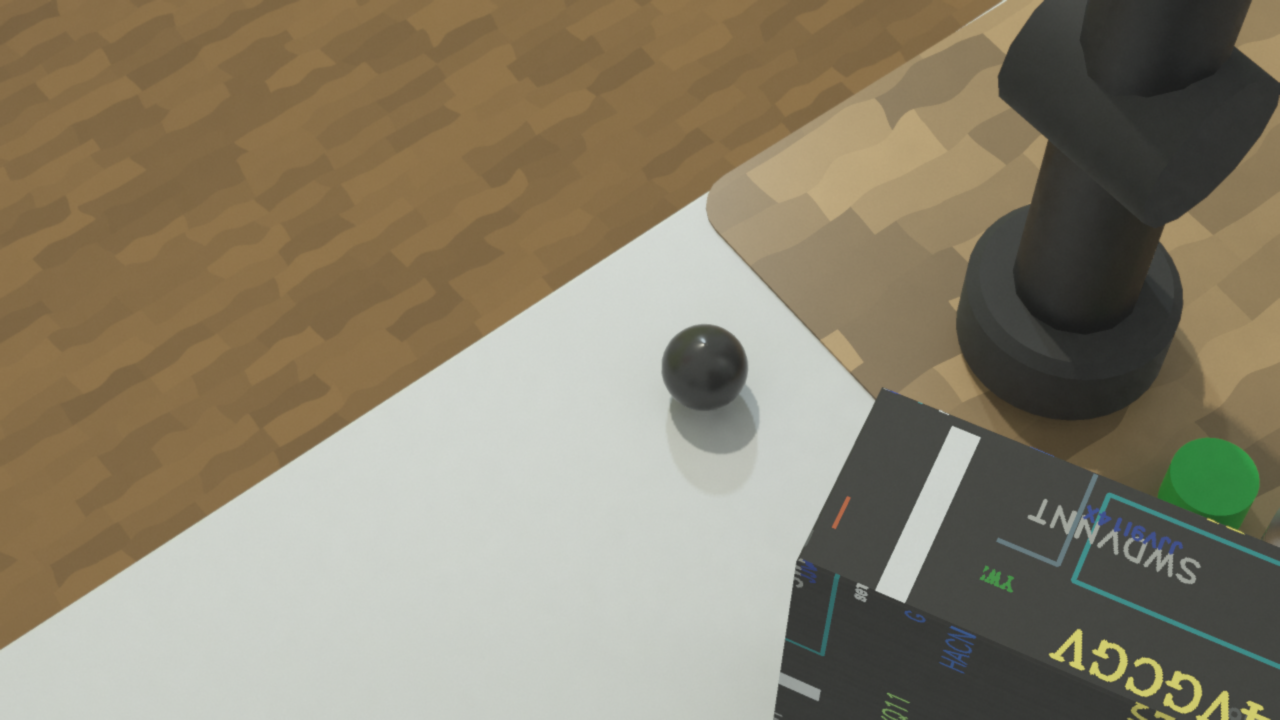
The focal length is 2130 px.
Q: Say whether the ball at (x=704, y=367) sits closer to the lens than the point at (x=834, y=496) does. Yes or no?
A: no
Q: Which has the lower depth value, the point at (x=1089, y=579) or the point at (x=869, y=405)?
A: point at (x=1089, y=579)
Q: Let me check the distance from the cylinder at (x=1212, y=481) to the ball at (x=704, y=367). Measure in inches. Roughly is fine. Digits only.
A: 7
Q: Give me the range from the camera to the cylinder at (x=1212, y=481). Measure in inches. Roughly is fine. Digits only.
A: 28
